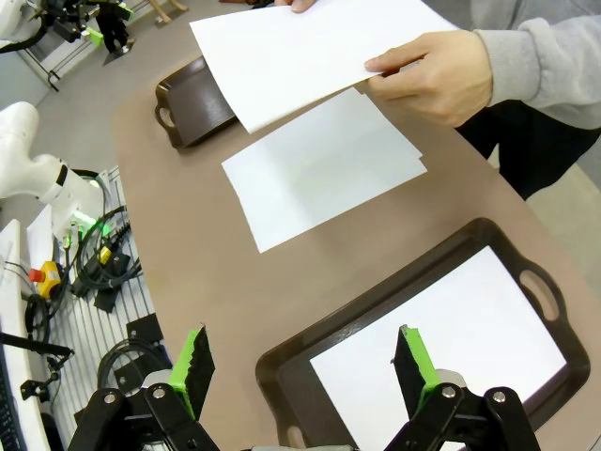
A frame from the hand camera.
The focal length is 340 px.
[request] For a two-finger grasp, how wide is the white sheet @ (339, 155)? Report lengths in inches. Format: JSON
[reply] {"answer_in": 11.6}
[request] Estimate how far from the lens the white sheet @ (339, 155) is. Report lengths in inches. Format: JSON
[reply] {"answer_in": 22.1}
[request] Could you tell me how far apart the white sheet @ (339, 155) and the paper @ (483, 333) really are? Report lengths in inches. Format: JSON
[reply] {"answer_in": 14.1}
